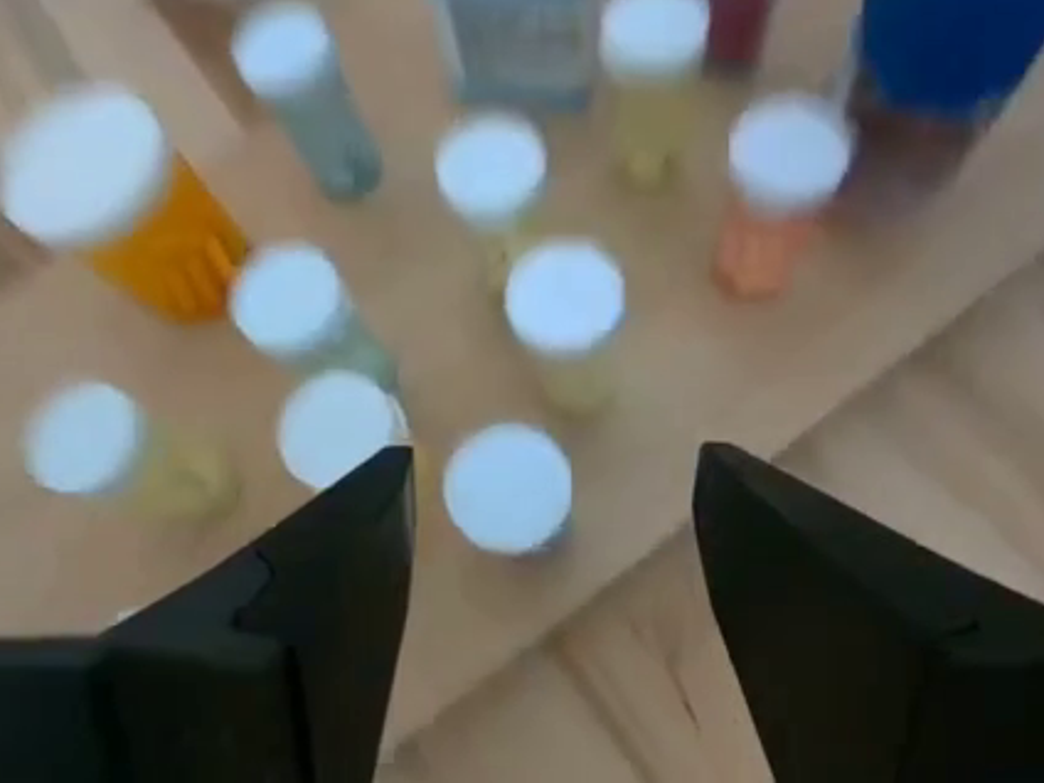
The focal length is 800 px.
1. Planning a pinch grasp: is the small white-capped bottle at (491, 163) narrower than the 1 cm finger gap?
No.
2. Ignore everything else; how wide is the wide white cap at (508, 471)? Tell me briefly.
roughly 2.6 cm
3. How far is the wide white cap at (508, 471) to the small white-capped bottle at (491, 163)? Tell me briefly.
7.4 cm or so.
